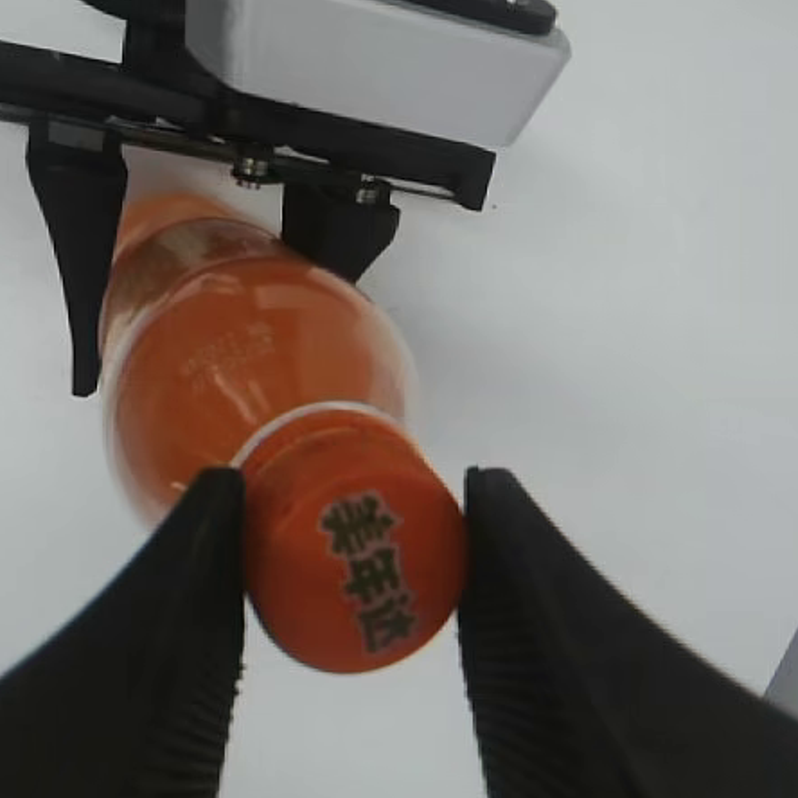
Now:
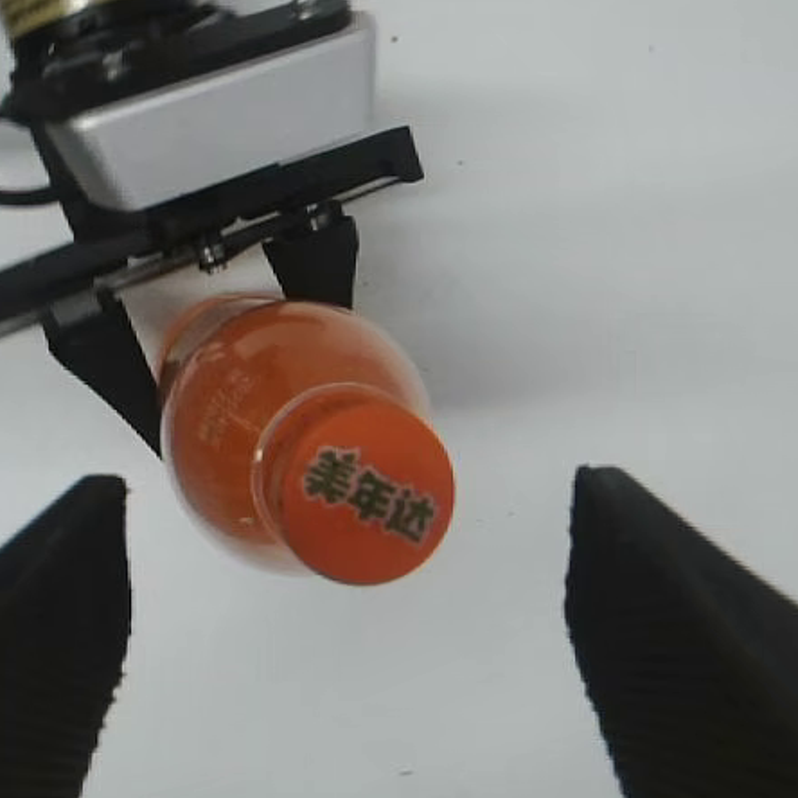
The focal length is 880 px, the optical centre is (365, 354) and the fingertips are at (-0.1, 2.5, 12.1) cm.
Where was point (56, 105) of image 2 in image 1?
out of view
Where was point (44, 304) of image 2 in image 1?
[45, 110]
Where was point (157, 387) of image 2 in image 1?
[114, 262]
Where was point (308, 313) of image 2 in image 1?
[343, 293]
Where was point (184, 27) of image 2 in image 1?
out of view
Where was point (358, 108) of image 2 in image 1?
[506, 124]
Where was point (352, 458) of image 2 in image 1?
[388, 524]
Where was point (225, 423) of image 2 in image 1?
[220, 373]
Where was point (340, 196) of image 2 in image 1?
[394, 182]
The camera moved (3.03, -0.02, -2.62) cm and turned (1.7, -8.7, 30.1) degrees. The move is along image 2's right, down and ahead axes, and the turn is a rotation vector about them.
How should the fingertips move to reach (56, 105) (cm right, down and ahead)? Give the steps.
Same point in image 1: out of view, so can't triangulate
Depth by eye ≈ 18.4 cm
Right of the camera = (x - centre x) × depth / focal length = (56 - 365) × 18.4 / 880 = -6.5 cm
Down from the camera = (y - centre y) × depth / focal length = (105 - 354) × 18.4 / 880 = -5.2 cm
Offset = (right, down, depth) - fingertips = (-6.5, -5.2, 18.4) - (-0.1, 2.5, 12.1) = (-6.4, -7.7, 6.3) cm
Would closing now pinch that exact spot? no
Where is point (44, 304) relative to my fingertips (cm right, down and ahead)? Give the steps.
Same point in image 1: (45, 110)
Lens distortion: small
Corrected for the turn = (45, 110) rotated by (-1.7, 8.7, -30.1) degrees = (118, 297)
Disparity in x = 118 - 44 = 74 px
Pixels from centre = 118 - 365 = -247 px
Depth = (focal length × move right - pixels from centre × move ahead) / disparity = (880 × 3.03 - (-247) × (-2.62)) / 74 = (2666.4 - 647.14) / 74 = 2019.26 / 74 = 27.3 cm
Right of the camera = (x - centre x) × depth / focal length = (44 - 365) × 27.3 / 880 = -10.0 cm
Down from the camera = (y - centre y) × depth / focal length = (304 - 354) × 27.3 / 880 = -1.6 cm
Offset = (right, down, depth) - fingertips = (-10.0, -1.6, 27.3) - (-0.1, 2.5, 12.1) = (-9.9, -4.1, 15.2) cm
Would closing now pinch that exact spot? no
